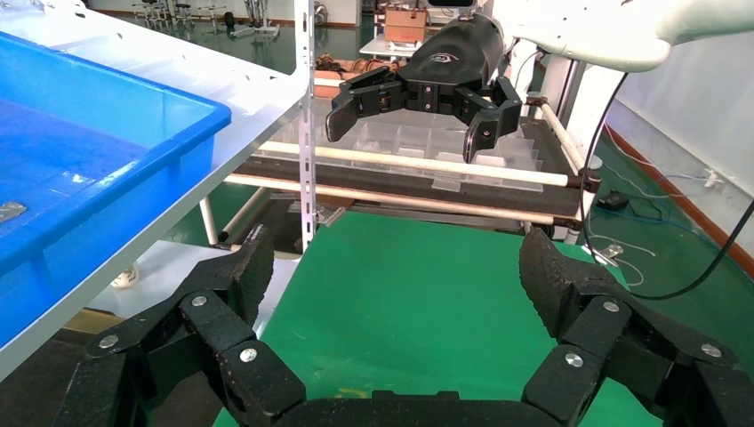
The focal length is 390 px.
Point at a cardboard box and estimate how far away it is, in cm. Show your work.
Location: (404, 21)
Opposite edges: (385, 25), (425, 27)
Apparent span = sqrt((425 - 385)**2 + (27 - 25)**2) = 40 px
Physical span ~ 30.6 cm
Distance from the camera = focal length * physical span / apparent span = 390 * 30.6 / 40 = 298.4 cm
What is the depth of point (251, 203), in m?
1.470
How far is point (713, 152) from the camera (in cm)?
225.2
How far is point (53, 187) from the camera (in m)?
0.326
